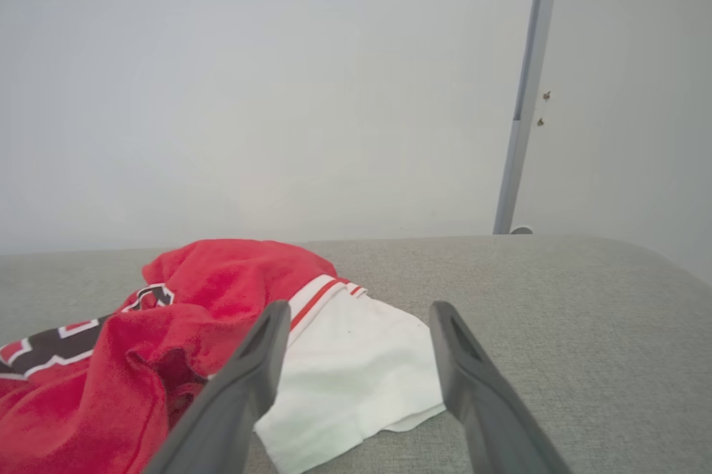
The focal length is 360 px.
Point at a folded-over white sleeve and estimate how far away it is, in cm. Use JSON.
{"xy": [359, 388], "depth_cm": 18.8}
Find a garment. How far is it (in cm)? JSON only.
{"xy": [84, 391], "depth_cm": 13.0}
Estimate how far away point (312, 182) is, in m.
0.518
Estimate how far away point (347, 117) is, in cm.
47.6
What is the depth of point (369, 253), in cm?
35.4
